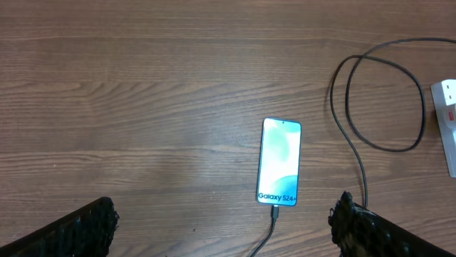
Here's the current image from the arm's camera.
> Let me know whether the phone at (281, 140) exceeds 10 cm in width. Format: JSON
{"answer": false}
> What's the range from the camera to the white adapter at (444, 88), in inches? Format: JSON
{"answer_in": 19.2}
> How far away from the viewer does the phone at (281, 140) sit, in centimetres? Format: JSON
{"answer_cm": 44.0}
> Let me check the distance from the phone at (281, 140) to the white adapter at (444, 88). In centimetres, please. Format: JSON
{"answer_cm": 37.6}
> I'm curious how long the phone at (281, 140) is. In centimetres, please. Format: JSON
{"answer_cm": 15.6}
